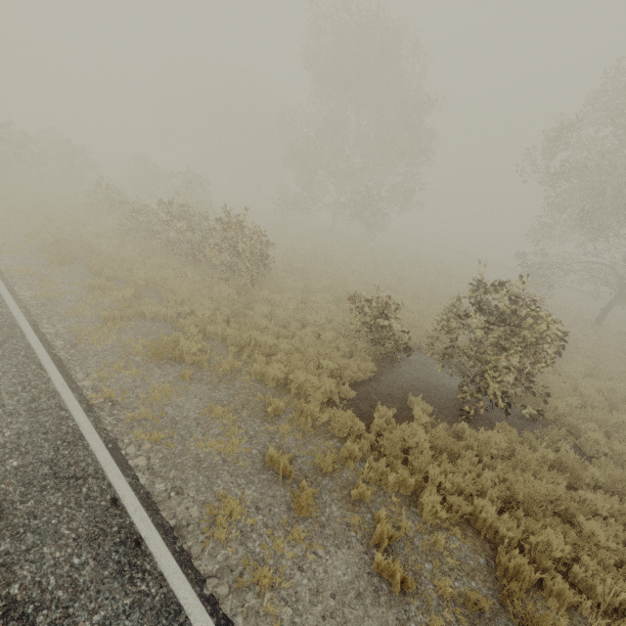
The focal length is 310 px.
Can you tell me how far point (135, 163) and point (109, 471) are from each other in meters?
30.5

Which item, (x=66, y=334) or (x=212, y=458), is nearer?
(x=212, y=458)

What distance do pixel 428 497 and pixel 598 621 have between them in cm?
272

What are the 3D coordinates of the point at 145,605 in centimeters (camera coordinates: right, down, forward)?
(-178, 310, 331)

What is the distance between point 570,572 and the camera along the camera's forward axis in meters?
4.97

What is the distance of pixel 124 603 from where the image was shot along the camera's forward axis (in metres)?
3.29

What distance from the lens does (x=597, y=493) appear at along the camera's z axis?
6273 millimetres

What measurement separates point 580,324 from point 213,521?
75.7ft

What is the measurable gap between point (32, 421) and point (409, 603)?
6.13 meters

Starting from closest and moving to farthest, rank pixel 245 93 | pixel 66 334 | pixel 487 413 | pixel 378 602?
pixel 378 602 → pixel 66 334 → pixel 487 413 → pixel 245 93

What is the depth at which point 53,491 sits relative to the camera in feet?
13.5

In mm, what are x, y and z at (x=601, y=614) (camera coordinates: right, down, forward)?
(4271, 4474, 4641)

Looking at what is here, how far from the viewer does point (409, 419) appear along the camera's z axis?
7.88m

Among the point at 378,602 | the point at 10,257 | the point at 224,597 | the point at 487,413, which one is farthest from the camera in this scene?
the point at 10,257

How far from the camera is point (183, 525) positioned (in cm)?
425

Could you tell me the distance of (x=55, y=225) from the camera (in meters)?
12.8

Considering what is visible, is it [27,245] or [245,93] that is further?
[245,93]

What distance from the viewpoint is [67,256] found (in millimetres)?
10992

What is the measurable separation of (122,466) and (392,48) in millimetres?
29905

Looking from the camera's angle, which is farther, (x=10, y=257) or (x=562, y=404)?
(x=10, y=257)

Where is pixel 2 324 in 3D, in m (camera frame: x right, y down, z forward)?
(-6.96, 0.25, 7.02)
